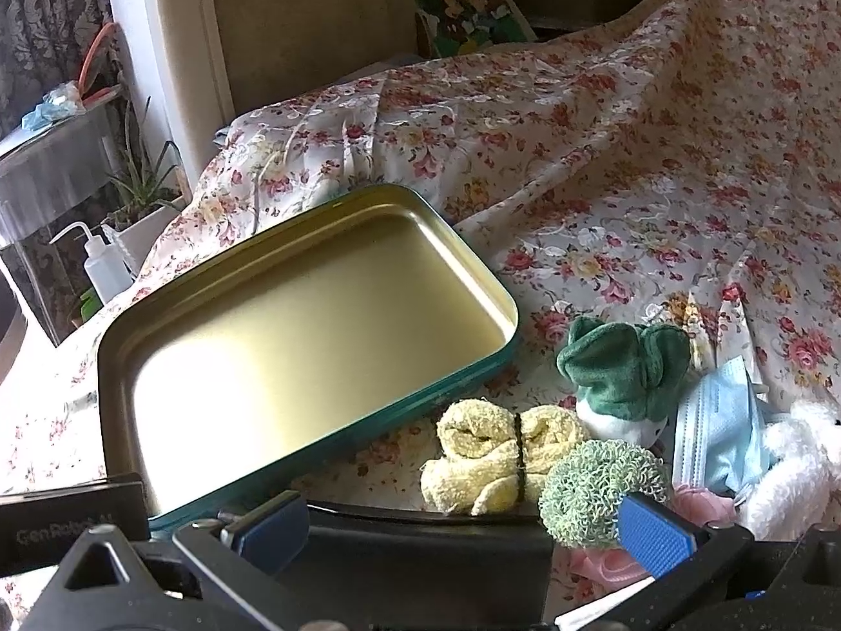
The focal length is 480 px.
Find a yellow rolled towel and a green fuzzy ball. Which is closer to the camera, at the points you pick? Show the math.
Yellow rolled towel: pixel (501, 450), depth ≈ 25.3 cm
Green fuzzy ball: pixel (598, 492), depth ≈ 19.2 cm
Comparison: 19.2 < 25.3
Closer to the camera: green fuzzy ball
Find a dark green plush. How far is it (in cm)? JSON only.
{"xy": [624, 370], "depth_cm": 24.7}
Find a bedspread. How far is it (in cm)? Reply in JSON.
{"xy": [746, 180], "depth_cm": 48.3}
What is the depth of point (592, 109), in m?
0.471
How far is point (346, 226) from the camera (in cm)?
40.4
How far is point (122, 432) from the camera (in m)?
0.293
